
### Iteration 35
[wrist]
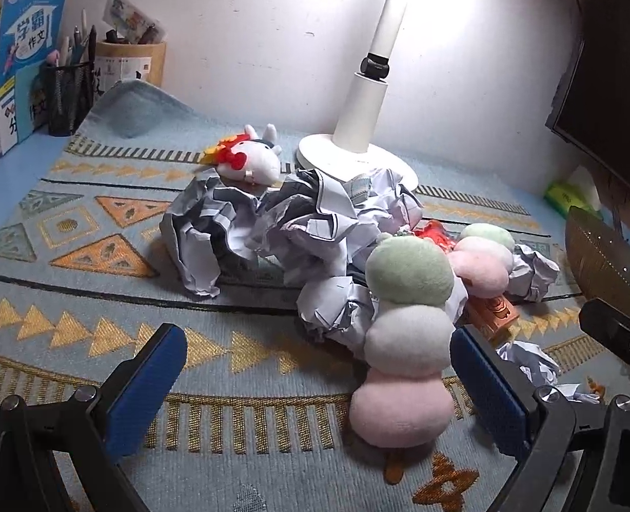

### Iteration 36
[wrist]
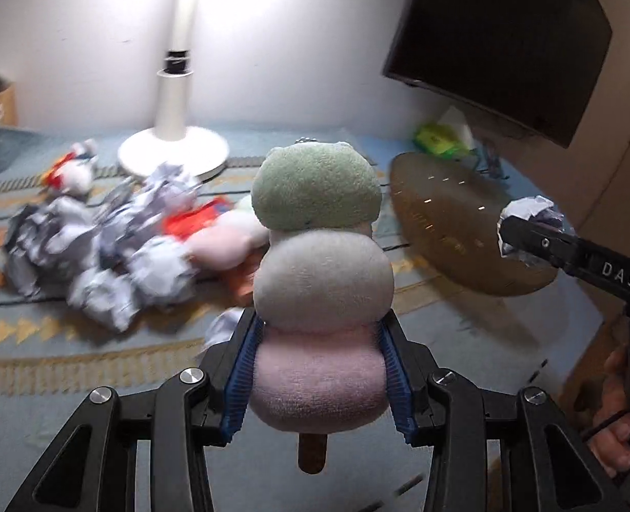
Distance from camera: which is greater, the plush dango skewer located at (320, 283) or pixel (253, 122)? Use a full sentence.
For the plush dango skewer located at (320, 283) versus pixel (253, 122), the deeper object is pixel (253, 122).
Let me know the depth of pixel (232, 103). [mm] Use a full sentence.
Pixel (232, 103) has a depth from the camera of 466 millimeters.
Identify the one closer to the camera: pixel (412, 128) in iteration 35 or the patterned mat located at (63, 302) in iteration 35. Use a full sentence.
When pixel (412, 128) in iteration 35 and the patterned mat located at (63, 302) in iteration 35 are compared by distance to the camera, the closer is the patterned mat located at (63, 302) in iteration 35.
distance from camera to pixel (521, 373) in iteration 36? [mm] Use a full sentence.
Relative to the camera, pixel (521, 373) in iteration 36 sits at a depth of 283 millimeters.
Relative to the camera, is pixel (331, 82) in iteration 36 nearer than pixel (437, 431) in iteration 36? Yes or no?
No.
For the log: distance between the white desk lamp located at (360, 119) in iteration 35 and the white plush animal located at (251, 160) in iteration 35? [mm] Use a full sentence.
distance from the white desk lamp located at (360, 119) in iteration 35 to the white plush animal located at (251, 160) in iteration 35 is roughly 171 millimeters
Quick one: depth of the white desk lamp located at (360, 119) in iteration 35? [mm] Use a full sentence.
The white desk lamp located at (360, 119) in iteration 35 is at a depth of 366 millimeters.
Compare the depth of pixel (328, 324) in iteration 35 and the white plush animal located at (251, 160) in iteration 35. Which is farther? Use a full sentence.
Depth comparison of pixel (328, 324) in iteration 35 and the white plush animal located at (251, 160) in iteration 35: the farther is the white plush animal located at (251, 160) in iteration 35.
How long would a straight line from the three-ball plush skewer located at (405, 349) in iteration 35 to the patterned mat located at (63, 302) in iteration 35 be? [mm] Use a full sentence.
The segment joining the three-ball plush skewer located at (405, 349) in iteration 35 and the patterned mat located at (63, 302) in iteration 35 has a length of 196 millimeters.
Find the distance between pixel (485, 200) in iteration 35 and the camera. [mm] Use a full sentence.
Pixel (485, 200) in iteration 35 lies at roughly 446 millimeters from the camera.
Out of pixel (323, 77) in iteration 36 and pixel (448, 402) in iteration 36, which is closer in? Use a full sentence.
Depth-wise, of pixel (323, 77) in iteration 36 and pixel (448, 402) in iteration 36, the nearer is pixel (448, 402) in iteration 36.
